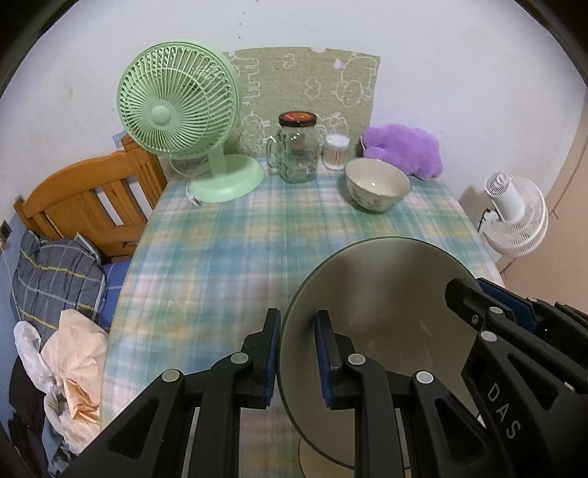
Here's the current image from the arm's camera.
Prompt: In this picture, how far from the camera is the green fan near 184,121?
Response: 248 mm

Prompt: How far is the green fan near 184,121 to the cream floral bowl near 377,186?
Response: 361 mm

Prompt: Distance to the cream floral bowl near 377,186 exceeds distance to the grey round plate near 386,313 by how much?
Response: 276 mm

